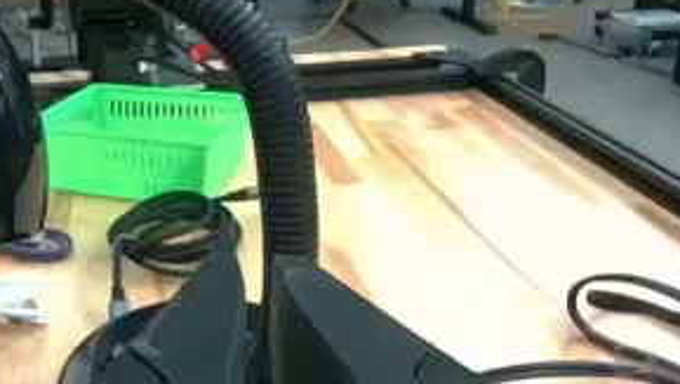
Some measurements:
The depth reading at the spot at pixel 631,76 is 3815 mm.
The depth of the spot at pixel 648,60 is 4060 mm.
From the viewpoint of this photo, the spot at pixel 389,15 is 4852 mm away.
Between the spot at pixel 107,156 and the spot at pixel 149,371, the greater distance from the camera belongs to the spot at pixel 107,156.
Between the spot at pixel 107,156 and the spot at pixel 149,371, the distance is 495 mm.
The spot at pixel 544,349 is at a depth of 412 mm.
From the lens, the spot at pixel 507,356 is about 406 mm away.
